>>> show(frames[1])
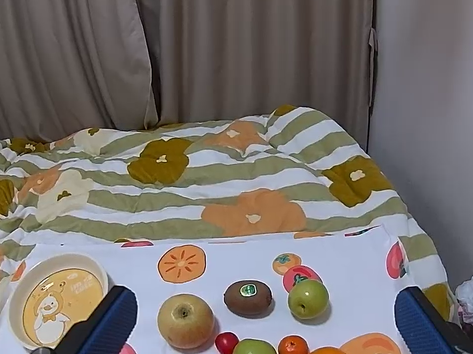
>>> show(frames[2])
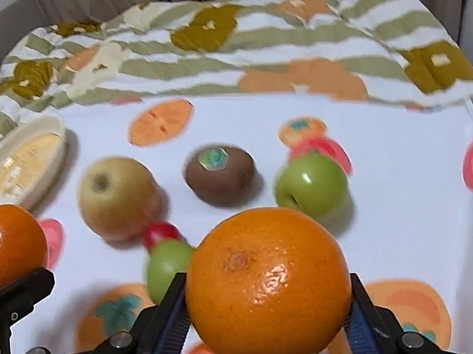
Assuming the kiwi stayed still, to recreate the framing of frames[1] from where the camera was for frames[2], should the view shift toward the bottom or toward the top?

Toward the top.

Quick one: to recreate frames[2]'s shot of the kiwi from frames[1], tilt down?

Yes.

